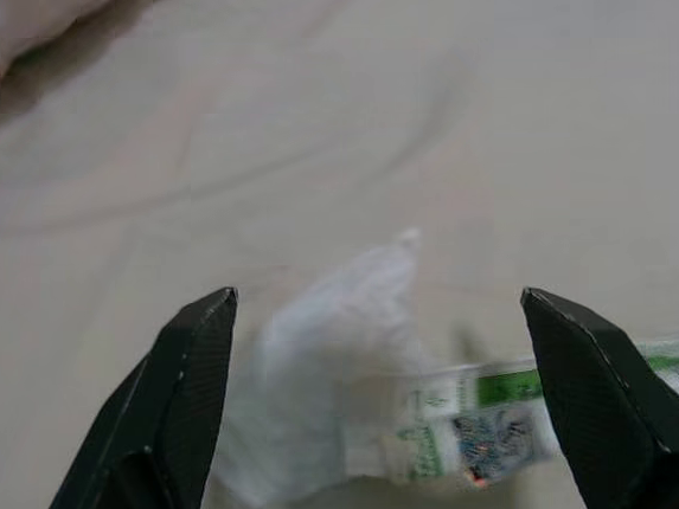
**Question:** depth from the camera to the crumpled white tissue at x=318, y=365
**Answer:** 17.5 centimetres

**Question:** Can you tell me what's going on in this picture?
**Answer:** Two dark gripper jaws are held over a pale, slightly creased surface where a crumpled white piece of thin material lies next to a white item with green printing.

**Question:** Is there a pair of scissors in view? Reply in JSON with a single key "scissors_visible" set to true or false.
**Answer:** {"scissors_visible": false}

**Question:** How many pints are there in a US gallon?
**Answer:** There are 8 pints in a US gallon.

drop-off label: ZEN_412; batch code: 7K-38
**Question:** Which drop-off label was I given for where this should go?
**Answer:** The drop-off label is ZEN_412.

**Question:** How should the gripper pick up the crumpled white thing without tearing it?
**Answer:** Close the jaws slowly and pinch it gently, since it looks thin and soft.

